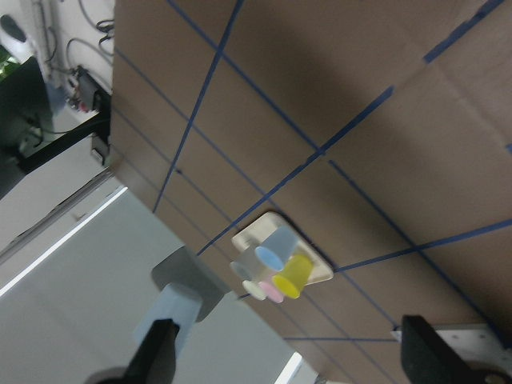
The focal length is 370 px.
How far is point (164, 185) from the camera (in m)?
1.180
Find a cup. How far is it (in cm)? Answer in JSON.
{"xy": [290, 280], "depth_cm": 85.6}
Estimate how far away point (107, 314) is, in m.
2.097
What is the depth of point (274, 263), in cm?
85.1
